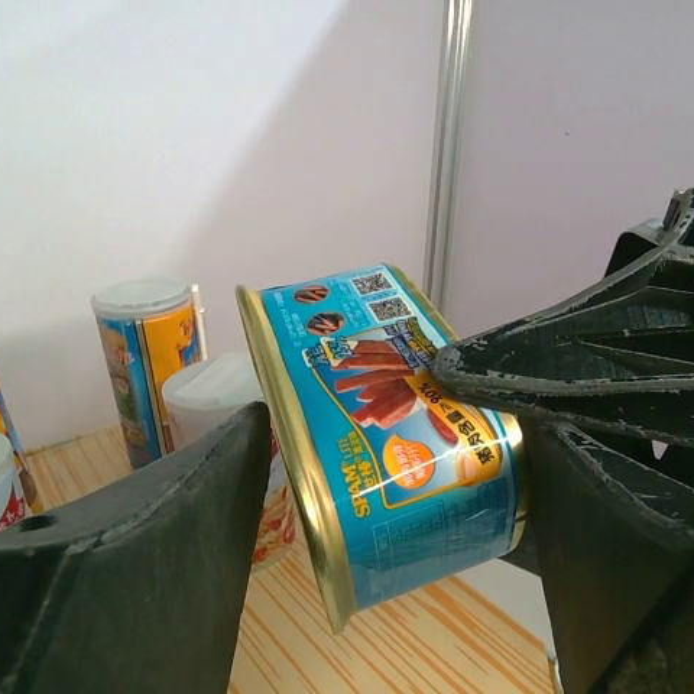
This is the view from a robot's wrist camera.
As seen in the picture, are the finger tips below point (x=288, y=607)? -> No.
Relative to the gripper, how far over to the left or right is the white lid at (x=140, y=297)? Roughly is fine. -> Something like 18 cm left.
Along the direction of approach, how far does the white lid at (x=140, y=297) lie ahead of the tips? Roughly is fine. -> 20 cm forward.
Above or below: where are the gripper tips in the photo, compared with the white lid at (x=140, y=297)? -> The gripper tips appear below the white lid at (x=140, y=297) in the photo.
